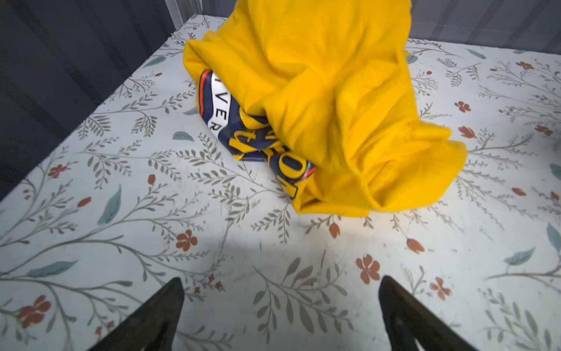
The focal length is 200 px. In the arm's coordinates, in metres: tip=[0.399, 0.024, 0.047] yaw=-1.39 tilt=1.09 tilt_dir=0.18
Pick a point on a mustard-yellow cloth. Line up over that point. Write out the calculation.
Mustard-yellow cloth: at (308, 62)
Where the gripper would land: (279, 298)
Error right in the image: about 0.024 m
Error up in the image: about 0.136 m
Image right, in the arm's axes = (cos(yaw), sin(yaw)) = (cos(-1.39), sin(-1.39)) = (0.180, -0.984)
Image up, in the arm's axes = (-sin(yaw), cos(yaw)) = (0.984, 0.180)
Move = error right * image right + error up * image up = 0.024 * (0.180, -0.984) + 0.136 * (0.984, 0.180) = (0.138, 0.001) m
Goal = tip + move = (0.399, 0.024) + (0.138, 0.001) = (0.537, 0.025) m
Distance to move = sqrt(0.138^2 + 0.001^2) = 0.138 m
Lined up to begin with (within 0.02 m)? 0.138 >= 0.02, so no
